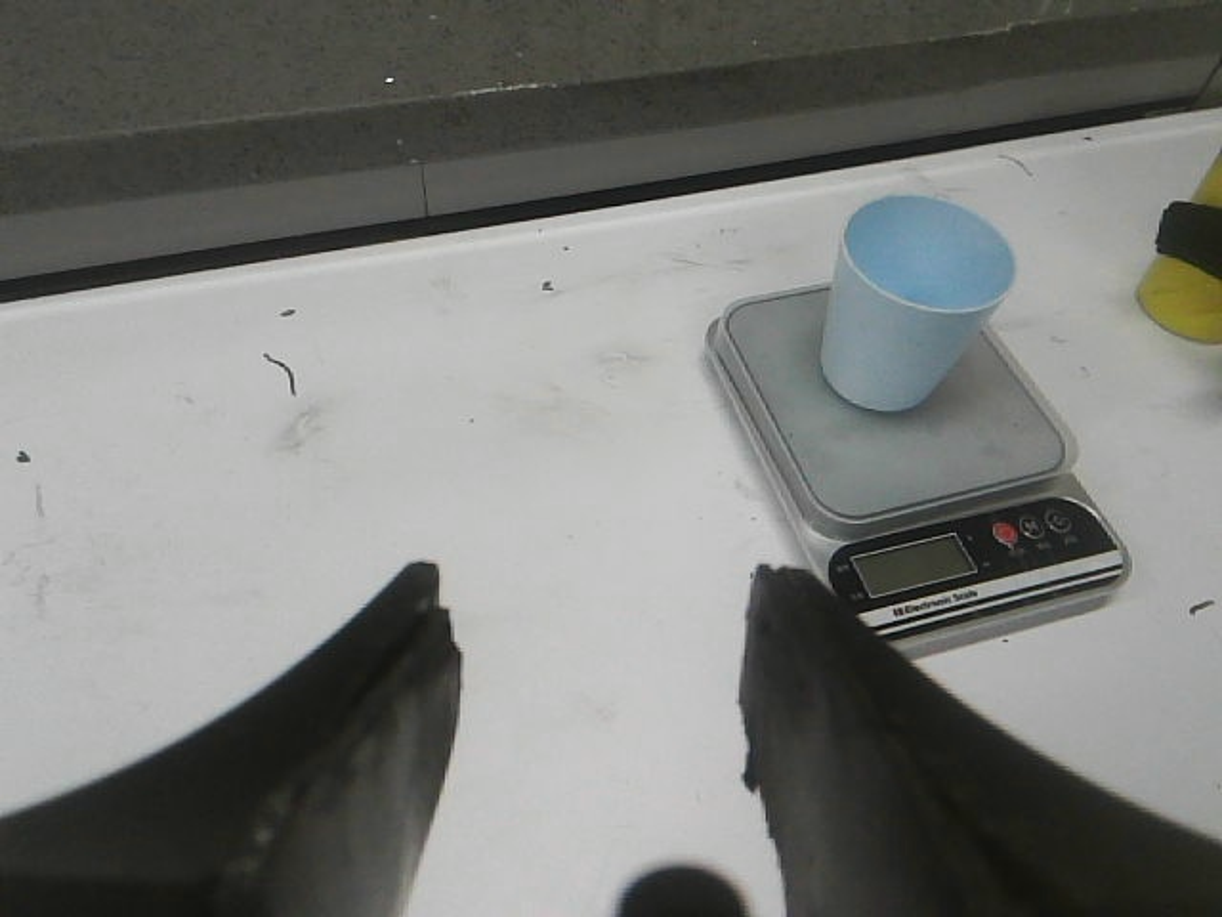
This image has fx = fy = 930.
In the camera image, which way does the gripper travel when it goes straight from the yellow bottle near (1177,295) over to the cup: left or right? left
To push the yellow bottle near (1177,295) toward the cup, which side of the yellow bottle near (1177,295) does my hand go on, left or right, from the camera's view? right
